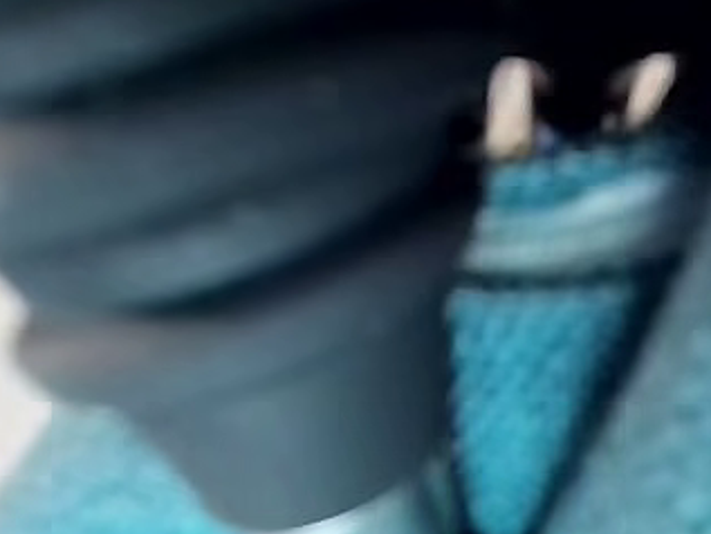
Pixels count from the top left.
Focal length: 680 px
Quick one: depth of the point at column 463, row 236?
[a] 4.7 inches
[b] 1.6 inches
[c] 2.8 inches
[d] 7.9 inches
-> c
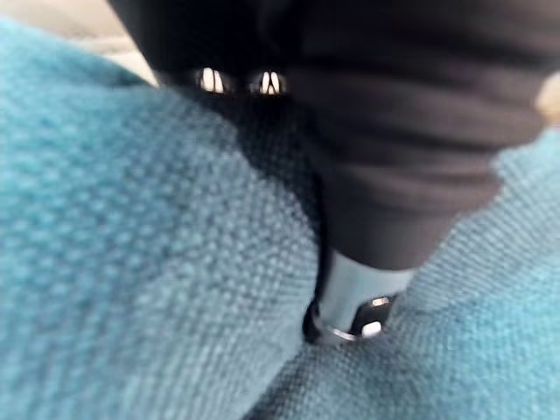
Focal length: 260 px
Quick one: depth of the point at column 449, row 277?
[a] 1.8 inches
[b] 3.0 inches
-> b
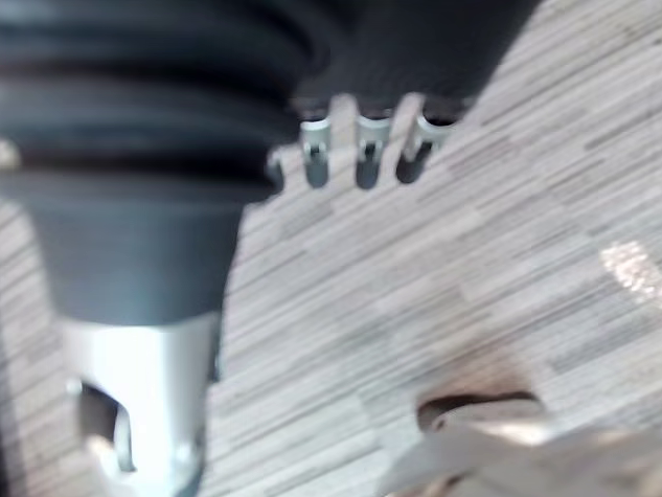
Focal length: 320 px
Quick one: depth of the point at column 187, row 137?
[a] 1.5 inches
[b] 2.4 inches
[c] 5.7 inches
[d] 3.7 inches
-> b
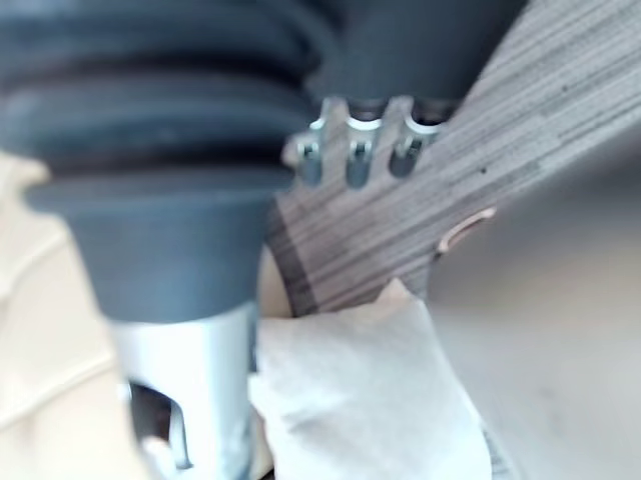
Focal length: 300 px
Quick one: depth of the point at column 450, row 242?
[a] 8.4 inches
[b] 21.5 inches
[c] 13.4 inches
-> b
